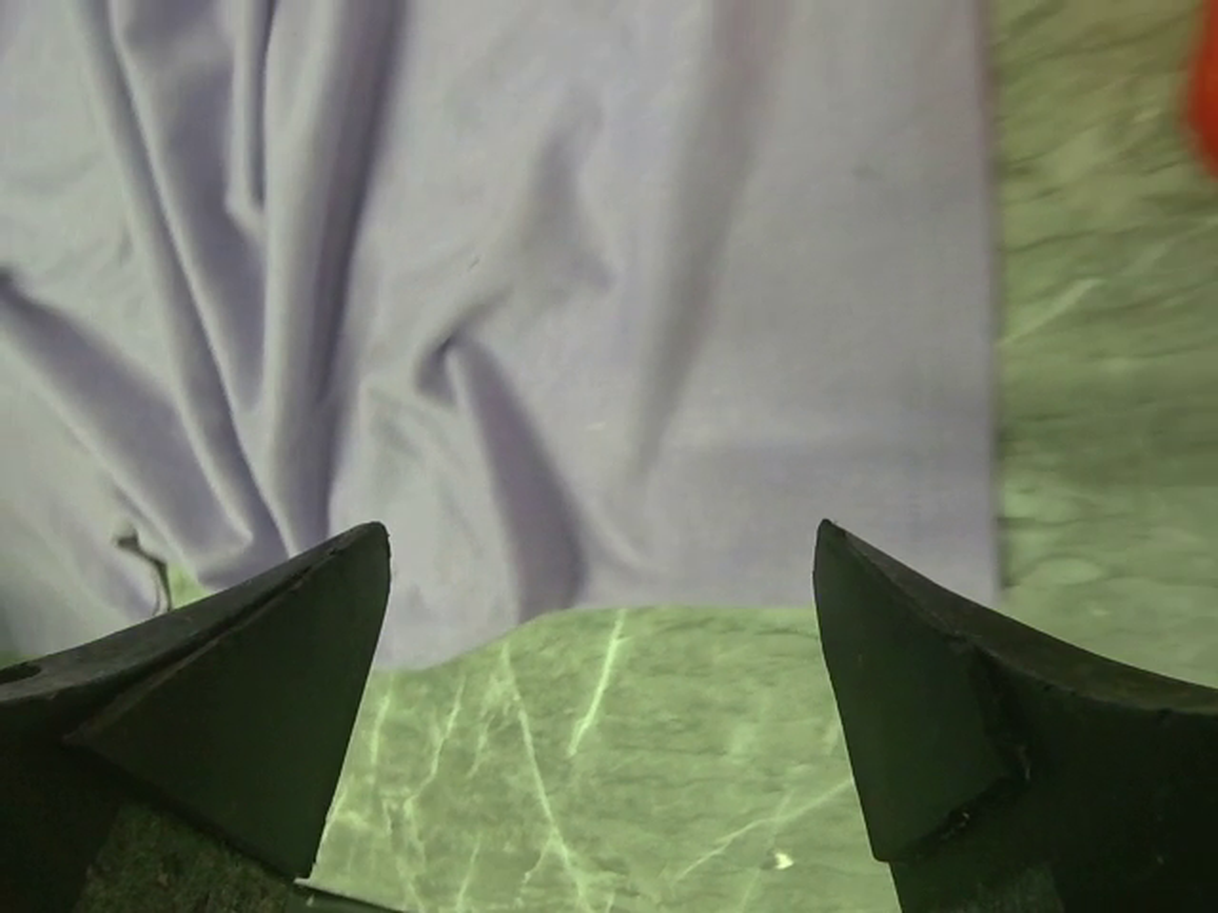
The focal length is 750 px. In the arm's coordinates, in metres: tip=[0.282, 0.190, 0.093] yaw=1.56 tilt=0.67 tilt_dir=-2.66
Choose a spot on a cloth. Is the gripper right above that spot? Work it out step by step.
Cloth: at (594, 295)
Going straight down, the gripper lands at: (707, 440)
Error right in the image ≈ -0.035 m
Error up in the image ≈ 0.042 m
Image right, in the arm's axes = (cos(yaw), sin(yaw)) = (cos(1.56), sin(1.56)) = (0.011, 1.000)
Image up, in the arm's axes = (-sin(yaw), cos(yaw)) = (-1.000, 0.011)
Move = error right × image right + error up × image up = -0.035 × (0.011, 1.000) + 0.042 × (-1.000, 0.011) = (-0.042, -0.035) m
New position = tip + move = (0.282, 0.190) + (-0.042, -0.035) = (0.240, 0.155) m
Distance to move = √((-0.042)² + (-0.035)²) = 0.055 m
Lined up (within 0.02 m)? 0.055 ≥ 0.02, so no
